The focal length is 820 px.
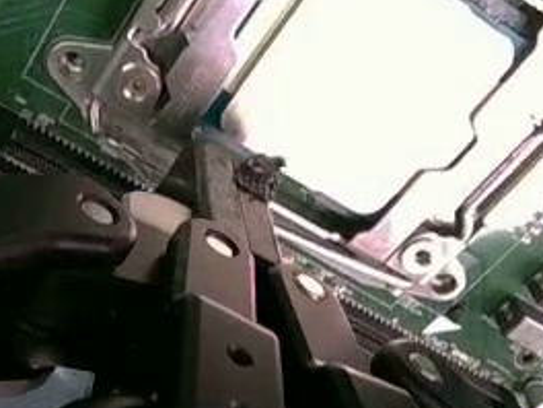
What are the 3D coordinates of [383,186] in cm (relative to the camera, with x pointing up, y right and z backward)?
(0.3, 2.1, -16.5)

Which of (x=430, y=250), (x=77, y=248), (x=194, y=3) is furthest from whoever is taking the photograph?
(x=430, y=250)

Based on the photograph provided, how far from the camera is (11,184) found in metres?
0.102

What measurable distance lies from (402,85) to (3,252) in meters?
0.087

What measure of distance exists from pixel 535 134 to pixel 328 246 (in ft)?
0.151

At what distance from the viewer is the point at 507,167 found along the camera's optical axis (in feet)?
0.550

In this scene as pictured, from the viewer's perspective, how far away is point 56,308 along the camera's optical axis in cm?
10.2

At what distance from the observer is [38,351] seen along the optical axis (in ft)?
0.336

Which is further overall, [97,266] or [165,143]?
[165,143]

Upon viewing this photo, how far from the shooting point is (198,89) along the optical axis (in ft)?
0.500

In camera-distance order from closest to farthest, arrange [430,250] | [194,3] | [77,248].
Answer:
1. [77,248]
2. [194,3]
3. [430,250]

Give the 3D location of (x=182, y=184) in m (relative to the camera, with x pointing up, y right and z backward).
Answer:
(0.003, -0.016, -0.146)

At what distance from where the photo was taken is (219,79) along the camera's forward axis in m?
0.151

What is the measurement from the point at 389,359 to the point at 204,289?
0.033 meters

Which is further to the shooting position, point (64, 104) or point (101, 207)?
point (64, 104)

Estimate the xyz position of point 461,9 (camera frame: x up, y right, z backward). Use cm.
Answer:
(3.3, 3.2, -14.7)

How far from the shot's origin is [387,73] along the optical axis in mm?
152

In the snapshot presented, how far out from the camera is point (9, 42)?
0.500ft

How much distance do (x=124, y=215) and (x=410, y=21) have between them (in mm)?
66

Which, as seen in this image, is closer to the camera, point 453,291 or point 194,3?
point 194,3

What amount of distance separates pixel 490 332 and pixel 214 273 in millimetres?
106

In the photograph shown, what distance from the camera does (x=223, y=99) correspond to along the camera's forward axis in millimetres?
155

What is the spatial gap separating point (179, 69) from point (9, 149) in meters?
0.038
